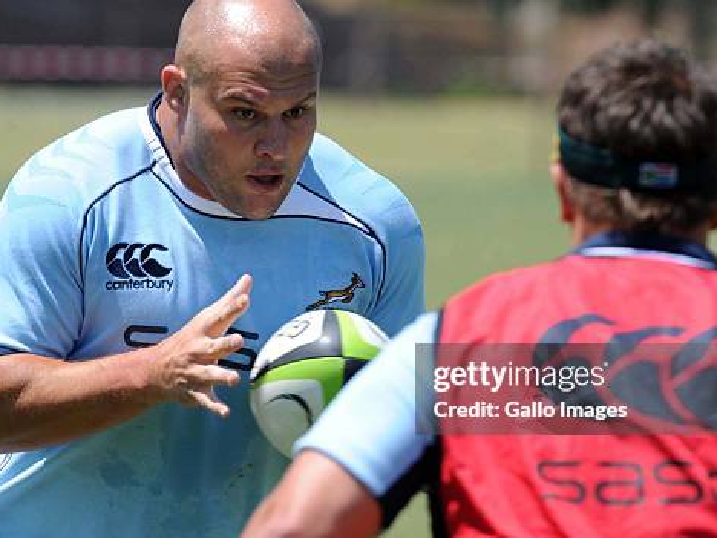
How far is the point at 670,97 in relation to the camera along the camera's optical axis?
6.35 m

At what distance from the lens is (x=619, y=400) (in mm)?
6331

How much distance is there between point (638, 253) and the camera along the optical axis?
6387mm

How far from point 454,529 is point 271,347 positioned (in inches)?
87.0

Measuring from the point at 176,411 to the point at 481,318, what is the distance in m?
3.22

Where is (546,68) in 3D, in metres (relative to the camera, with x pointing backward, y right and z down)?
(-69.30, 3.71, -3.97)

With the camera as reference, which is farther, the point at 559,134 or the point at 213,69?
the point at 213,69

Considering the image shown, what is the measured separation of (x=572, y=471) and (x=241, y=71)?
122 inches

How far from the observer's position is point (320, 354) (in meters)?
8.44

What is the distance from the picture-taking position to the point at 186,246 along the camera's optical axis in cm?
959

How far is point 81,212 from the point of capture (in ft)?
30.4

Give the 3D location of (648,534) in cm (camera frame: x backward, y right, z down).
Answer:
(-613, 51, 46)

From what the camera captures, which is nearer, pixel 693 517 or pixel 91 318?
pixel 693 517

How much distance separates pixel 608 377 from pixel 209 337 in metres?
1.78

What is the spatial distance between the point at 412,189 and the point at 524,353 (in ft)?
148

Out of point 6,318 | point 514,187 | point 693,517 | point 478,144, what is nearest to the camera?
point 693,517

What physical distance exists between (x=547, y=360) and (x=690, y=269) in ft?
1.03

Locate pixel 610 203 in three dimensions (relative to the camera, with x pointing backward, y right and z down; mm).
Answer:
(-6403, 460, -120)

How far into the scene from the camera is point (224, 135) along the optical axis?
30.3 feet

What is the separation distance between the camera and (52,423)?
883 cm

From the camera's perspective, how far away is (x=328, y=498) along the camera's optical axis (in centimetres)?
612

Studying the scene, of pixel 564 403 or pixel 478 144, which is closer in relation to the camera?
pixel 564 403

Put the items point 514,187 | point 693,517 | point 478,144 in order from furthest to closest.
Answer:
point 478,144
point 514,187
point 693,517
